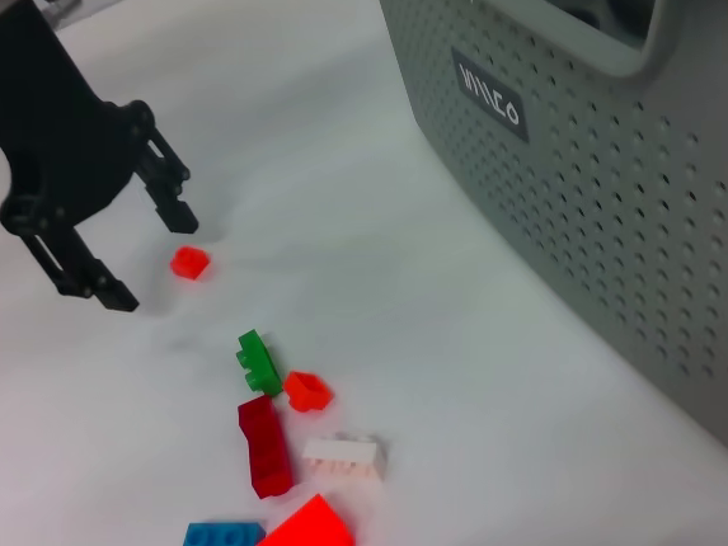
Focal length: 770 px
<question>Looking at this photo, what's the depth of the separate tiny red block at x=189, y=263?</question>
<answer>42.4 centimeters</answer>
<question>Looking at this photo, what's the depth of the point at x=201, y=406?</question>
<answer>36.6 centimeters</answer>
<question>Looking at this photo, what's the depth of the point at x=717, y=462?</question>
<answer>27.8 centimeters</answer>
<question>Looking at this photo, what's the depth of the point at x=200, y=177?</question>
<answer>49.8 centimeters</answer>
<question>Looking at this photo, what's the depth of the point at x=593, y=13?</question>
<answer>47.1 centimeters</answer>
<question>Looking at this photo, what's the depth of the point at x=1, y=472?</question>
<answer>37.6 centimeters</answer>
